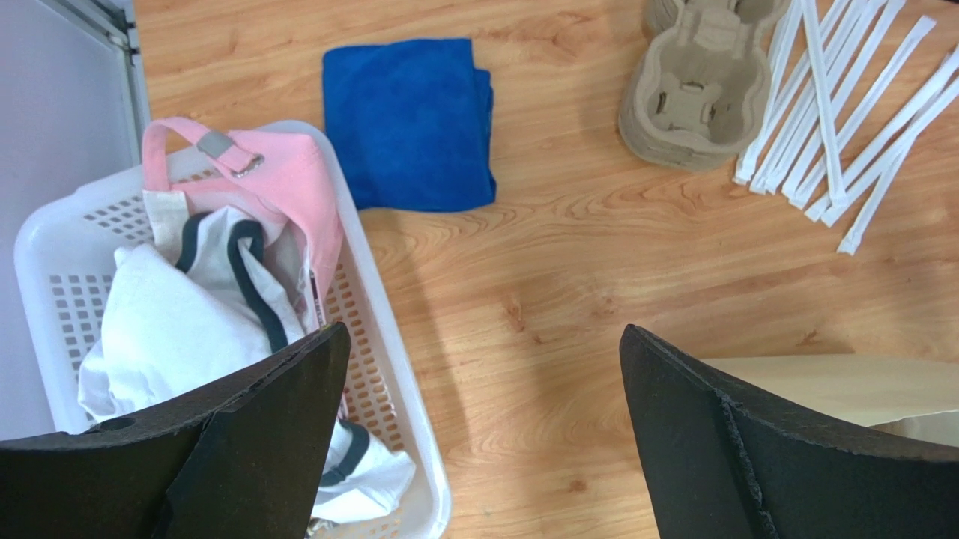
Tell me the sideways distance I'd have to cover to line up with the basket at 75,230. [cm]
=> 33.9 cm left, more or less.
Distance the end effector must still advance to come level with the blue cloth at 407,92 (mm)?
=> 348 mm or so.
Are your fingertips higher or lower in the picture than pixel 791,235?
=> The fingertips are lower in the picture.
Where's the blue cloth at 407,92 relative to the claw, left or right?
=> Easy: left.
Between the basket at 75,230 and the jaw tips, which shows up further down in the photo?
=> In the photo, the jaw tips appear further down.
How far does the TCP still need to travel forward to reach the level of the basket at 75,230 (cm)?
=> Approx. 19.7 cm.
